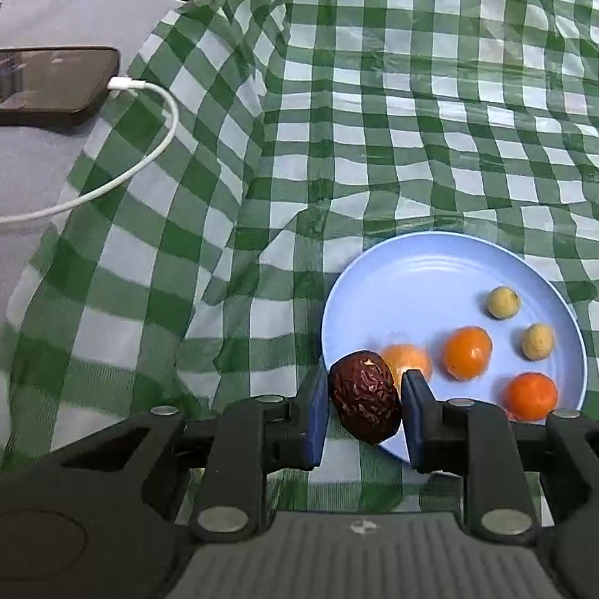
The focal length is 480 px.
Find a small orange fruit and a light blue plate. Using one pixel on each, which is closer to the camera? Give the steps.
Small orange fruit: pixel (466, 354), depth: about 32.3 cm
Light blue plate: pixel (419, 287), depth: about 37.8 cm
Comparison: 32.3 < 37.8
Closer: small orange fruit
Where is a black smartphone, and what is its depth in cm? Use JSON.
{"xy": [41, 87], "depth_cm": 23.1}
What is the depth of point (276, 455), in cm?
9.3
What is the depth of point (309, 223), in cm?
39.9
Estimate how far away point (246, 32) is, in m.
0.468
